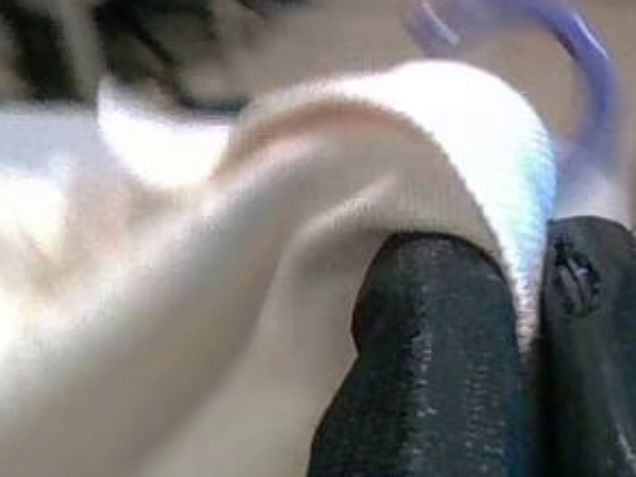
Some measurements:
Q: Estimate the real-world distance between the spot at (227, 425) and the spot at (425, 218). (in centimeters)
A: Around 3.9 centimeters.
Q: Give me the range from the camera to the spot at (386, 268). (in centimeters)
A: Somewhere near 7.8 centimeters.
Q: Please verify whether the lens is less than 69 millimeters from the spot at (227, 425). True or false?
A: False.
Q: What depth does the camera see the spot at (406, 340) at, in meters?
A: Roughly 0.068 meters from the viewpoint.
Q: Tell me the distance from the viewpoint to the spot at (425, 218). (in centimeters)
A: About 8.1 centimeters from the camera.
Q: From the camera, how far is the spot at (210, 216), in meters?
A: It's 0.099 meters away.
